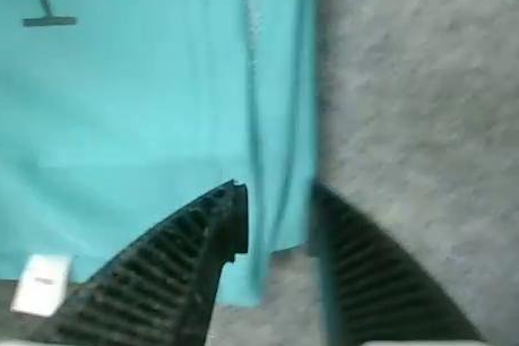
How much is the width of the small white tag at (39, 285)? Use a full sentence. The physical width of the small white tag at (39, 285) comes out to 1.8 centimeters.
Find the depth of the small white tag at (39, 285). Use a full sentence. The estimated depth of the small white tag at (39, 285) from the camera is 19.2 centimeters.
